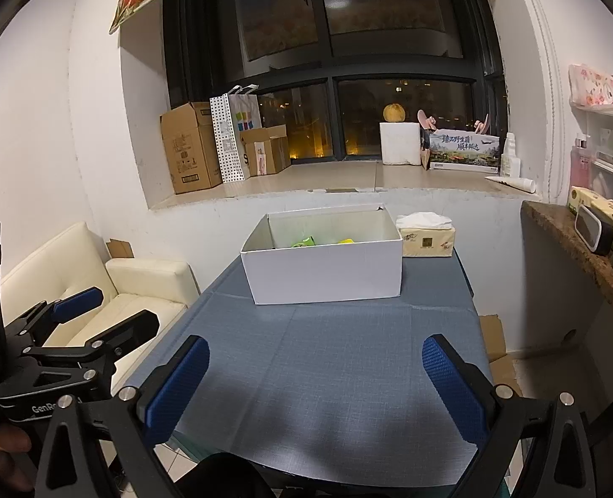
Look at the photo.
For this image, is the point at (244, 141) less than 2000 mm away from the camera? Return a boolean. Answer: True
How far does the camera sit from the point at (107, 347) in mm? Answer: 100 mm
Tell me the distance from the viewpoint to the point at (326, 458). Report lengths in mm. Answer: 221 mm
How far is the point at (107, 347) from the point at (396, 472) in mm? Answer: 293 mm
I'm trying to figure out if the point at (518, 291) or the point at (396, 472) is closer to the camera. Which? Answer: The point at (396, 472)
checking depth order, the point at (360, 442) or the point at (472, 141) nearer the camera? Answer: The point at (360, 442)
